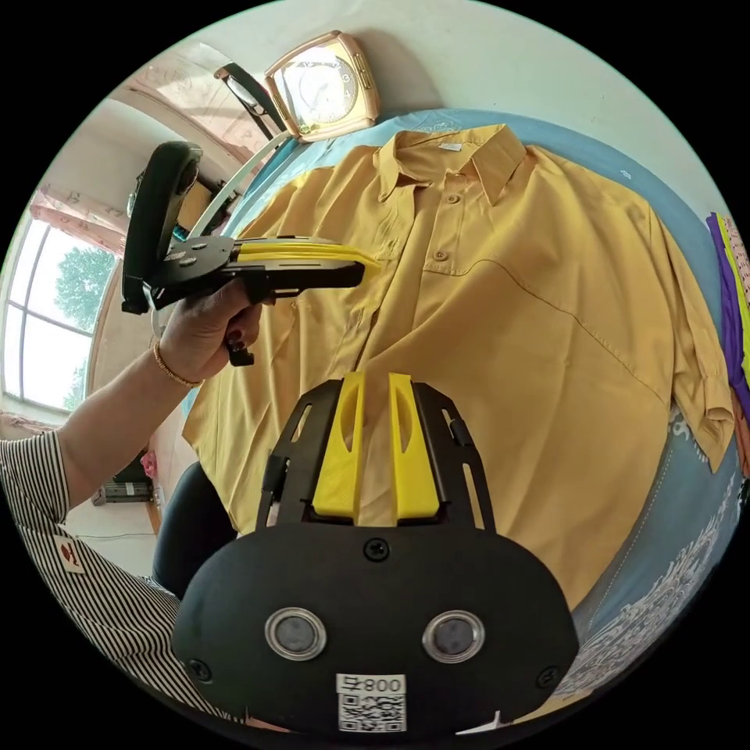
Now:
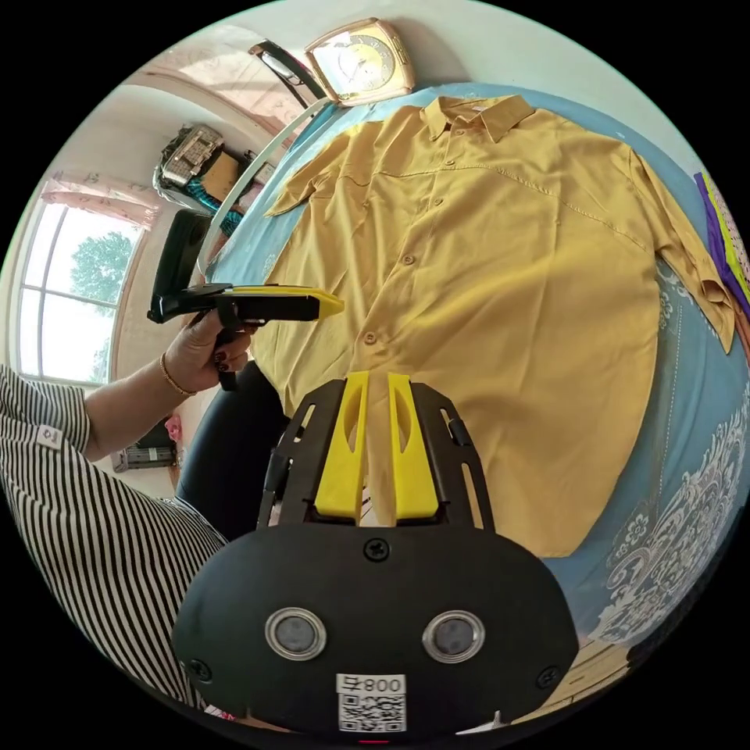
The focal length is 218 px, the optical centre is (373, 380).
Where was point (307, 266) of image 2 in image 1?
[234, 384]
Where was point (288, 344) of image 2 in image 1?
[225, 468]
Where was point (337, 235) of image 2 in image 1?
[261, 350]
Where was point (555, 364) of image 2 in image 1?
hidden
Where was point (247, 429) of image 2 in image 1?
[203, 534]
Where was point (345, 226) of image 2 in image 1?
[267, 341]
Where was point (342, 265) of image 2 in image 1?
[265, 394]
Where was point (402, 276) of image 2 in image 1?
hidden
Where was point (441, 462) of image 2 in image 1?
on the gripper
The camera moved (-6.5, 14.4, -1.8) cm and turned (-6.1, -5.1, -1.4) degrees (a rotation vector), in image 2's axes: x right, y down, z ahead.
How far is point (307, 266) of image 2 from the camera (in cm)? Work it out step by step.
Same point in image 1: (234, 384)
Lens distortion: too large to triangulate
Estimated depth ≈ 29.7 cm
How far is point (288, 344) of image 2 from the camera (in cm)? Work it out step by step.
Same point in image 1: (225, 468)
Lens distortion: too large to triangulate
Estimated depth ≈ 30.2 cm
